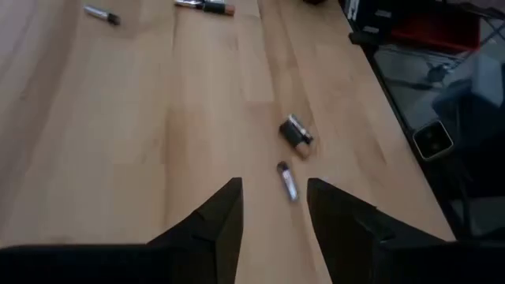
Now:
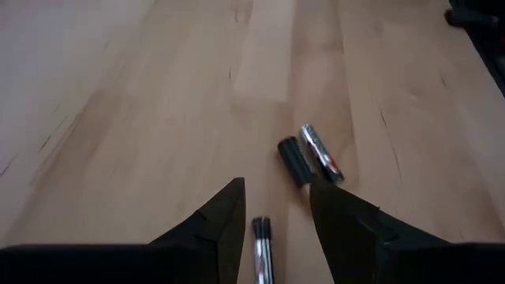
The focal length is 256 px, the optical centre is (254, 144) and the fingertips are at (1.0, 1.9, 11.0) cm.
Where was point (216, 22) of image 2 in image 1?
[219, 53]
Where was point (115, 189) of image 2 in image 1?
[206, 164]
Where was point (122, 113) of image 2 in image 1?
[190, 119]
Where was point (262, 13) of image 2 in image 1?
[244, 42]
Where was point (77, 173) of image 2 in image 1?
[182, 157]
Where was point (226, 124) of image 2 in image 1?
[248, 119]
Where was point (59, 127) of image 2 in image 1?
[159, 132]
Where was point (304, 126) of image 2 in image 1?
[290, 115]
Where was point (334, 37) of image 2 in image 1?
[291, 57]
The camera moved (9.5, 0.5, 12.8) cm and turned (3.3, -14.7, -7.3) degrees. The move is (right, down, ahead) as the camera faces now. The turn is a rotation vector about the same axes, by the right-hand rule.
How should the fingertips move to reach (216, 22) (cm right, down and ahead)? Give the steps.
Match in image 1: (219, 53)
Lens distortion: small
Corrected for the turn = (219, 53) rotated by (-3.3, 14.7, 7.3) degrees = (296, 70)
Parallax in x = 296 − 216 = 80 px
Pixels from centre = 296 − 254 = 42 px
Depth = (focal length × move right − pixels from centre × move ahead) / parallax = (256 × 9.5 − 42 × 12.8) / 80 = (2432 − 537.6) / 80 = 1894.4 / 80 = 23.7 cm
Right of the camera = (x − centre x) × depth / focal length = (216 − 254) × 23.7 / 256 = -3.5 cm
Down from the camera = (y − centre y) × depth / focal length = (22 − 144) × 23.7 / 256 = -11.3 cm
Offset = (right, down, depth) − fingertips = (-3.5, -11.3, 23.7) − (1.0, 1.9, 11.0) = (-4.5, -13.2, 12.7) cm
Between the fingers? no
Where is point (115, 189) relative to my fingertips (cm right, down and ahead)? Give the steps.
Match in image 1: (206, 164)
Lens distortion: small
Corrected for the turn = (206, 164) rotated by (-3.3, 14.7, 7.3) degrees = (269, 176)
Parallax in x = 269 − 115 = 154 px
Pixels from centre = 269 − 254 = 15 px
Depth = (focal length × move right − pixels from centre × move ahead) / parallax = (256 × 9.5 − 15 × 12.8) / 154 = (2432 − 192) / 154 = 2240 / 154 = 14.5 cm
Right of the camera = (x − centre x) × depth / focal length = (115 − 254) × 14.5 / 256 = -7.9 cm
Down from the camera = (y − centre y) × depth / focal length = (189 − 144) × 14.5 / 256 = 2.5 cm
Offset = (right, down, depth) − fingertips = (-7.9, 2.5, 14.5) − (1.0, 1.9, 11.0) = (-8.9, 0.6, 3.5) cm
Between the fingers? no
